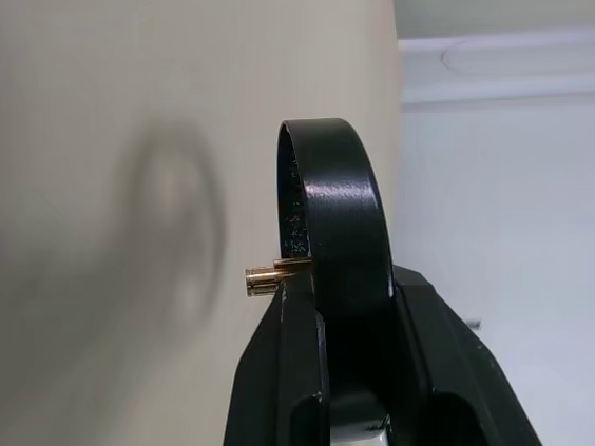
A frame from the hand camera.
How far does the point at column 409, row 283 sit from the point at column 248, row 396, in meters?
about 0.038 m
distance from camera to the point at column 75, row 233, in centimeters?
about 10.6 cm
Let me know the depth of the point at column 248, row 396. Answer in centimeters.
about 6.3 cm
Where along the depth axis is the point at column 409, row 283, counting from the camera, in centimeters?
about 8.2 cm
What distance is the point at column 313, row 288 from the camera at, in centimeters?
about 7.8 cm
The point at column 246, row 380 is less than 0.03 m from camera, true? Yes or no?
no
